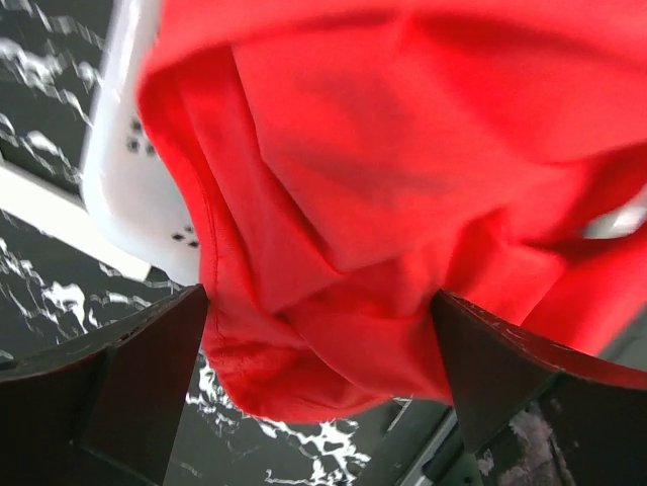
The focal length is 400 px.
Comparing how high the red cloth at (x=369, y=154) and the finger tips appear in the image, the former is higher.
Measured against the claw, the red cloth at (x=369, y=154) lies right.
